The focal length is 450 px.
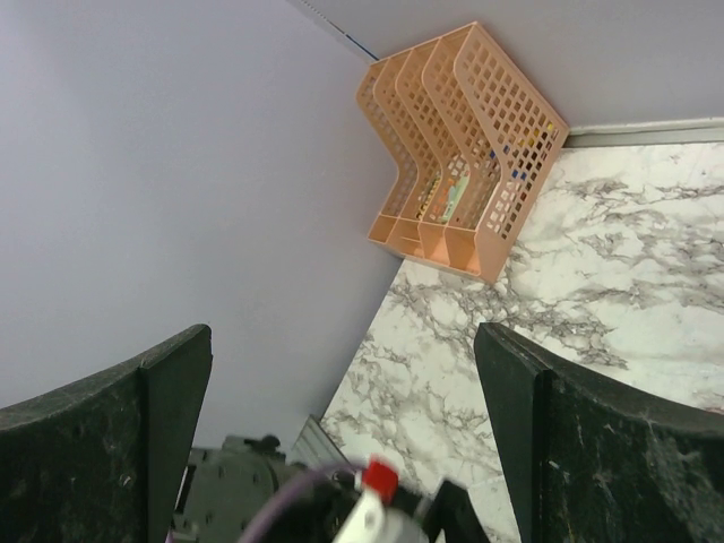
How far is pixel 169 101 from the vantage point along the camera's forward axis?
773 mm

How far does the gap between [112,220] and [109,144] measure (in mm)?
128

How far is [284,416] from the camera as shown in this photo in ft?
3.32

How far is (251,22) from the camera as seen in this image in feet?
2.65

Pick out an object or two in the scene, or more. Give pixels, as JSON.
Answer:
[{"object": "orange file organiser", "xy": [458, 147]}]

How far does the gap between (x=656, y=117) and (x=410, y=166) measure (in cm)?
48.4

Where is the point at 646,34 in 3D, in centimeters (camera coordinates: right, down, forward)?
(34.7, -29.3, 54.0)

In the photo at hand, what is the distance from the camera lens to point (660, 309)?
552mm

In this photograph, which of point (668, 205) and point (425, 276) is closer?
point (668, 205)

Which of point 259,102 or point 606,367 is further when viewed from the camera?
point 259,102

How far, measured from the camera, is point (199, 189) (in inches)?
32.53

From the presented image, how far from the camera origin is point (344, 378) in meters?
1.01

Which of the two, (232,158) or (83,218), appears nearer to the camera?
(83,218)

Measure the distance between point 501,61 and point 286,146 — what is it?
42.5cm

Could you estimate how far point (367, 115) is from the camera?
94.8 cm

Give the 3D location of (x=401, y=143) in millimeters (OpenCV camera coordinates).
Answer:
(81, -287, 980)

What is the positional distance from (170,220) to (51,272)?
0.21 meters

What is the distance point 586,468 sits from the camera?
0.08 metres
